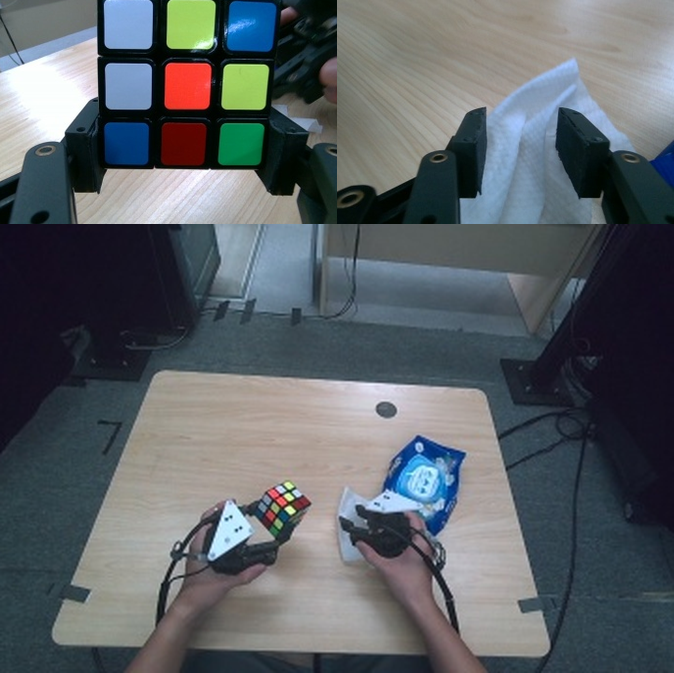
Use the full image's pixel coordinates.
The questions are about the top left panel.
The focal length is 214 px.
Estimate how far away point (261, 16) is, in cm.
7.0
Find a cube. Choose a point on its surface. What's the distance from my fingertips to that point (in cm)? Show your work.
Where the fingertips would meet: pixel (171, 110), depth: about 11.2 cm
Cube: pixel (185, 85), depth: about 7.5 cm
Ahead = object depth - fingertip depth = 7.5 - 11.2 = -3.7 cm
Right of the fingertips: about 0.2 cm
Down from the fingertips: about -0.9 cm
Distance = sqrt(ahead^2 + right^2 + down^2) = sqrt((-3.7)^2 + 0.2^2 + (-0.9)^2) = 3.8 cm
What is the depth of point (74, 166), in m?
0.072
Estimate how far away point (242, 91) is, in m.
0.075
